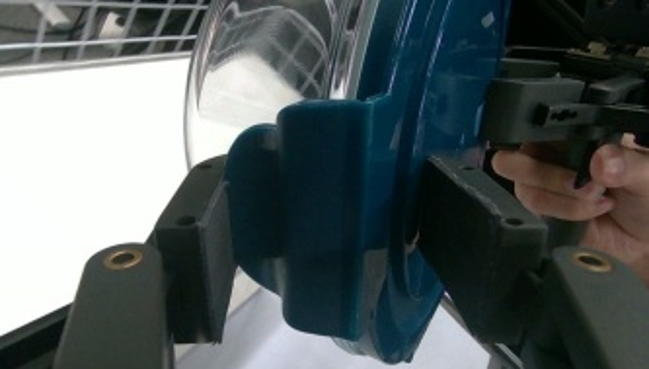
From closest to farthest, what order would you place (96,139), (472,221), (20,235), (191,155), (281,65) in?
(472,221) → (281,65) → (191,155) → (20,235) → (96,139)

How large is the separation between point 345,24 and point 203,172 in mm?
49

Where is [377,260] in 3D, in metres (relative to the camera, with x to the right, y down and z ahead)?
(0.013, 0.019, 0.107)

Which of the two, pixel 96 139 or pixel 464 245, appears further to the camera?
pixel 96 139

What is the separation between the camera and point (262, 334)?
42.4 centimetres

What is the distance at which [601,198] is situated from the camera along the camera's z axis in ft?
0.799

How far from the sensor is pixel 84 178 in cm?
40.4

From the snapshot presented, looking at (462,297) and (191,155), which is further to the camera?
(191,155)

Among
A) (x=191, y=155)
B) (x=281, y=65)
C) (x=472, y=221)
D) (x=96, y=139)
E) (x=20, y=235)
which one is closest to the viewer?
(x=472, y=221)

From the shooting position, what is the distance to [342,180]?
9.3 cm

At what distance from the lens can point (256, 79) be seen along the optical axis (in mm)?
134

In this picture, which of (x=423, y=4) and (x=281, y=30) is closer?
(x=423, y=4)

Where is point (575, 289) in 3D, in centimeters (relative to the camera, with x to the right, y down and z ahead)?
(3.9, 1.7, 6.7)

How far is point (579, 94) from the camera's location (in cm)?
18.2

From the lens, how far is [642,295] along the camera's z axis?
6.7cm

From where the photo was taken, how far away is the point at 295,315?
11.1 centimetres

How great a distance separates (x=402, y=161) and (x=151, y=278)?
0.203ft

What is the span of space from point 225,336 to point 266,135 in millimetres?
347

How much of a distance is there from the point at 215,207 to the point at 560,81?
15.5 centimetres

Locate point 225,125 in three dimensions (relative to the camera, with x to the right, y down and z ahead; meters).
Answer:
(-0.035, -0.021, 0.149)

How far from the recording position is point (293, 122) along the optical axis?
9.1 cm
